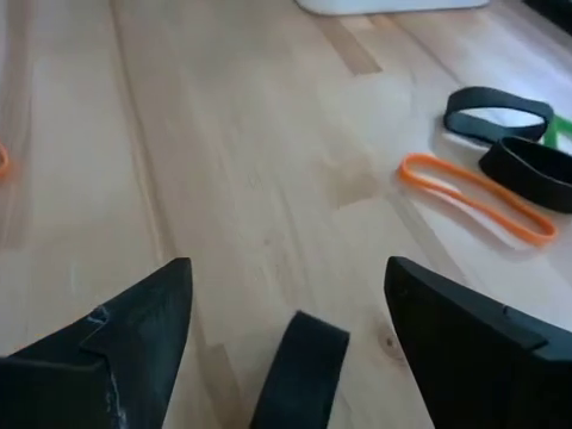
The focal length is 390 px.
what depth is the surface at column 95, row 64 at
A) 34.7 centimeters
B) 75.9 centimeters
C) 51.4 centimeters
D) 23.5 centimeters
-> D
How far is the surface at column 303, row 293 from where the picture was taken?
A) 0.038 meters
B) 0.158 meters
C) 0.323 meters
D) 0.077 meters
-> B
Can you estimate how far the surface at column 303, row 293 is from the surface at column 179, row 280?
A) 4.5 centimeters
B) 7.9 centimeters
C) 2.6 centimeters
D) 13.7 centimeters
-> B
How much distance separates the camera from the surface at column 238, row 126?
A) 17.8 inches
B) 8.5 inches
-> B
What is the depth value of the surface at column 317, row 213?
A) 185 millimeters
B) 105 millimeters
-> A
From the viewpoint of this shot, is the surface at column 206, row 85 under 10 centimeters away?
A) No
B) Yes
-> A
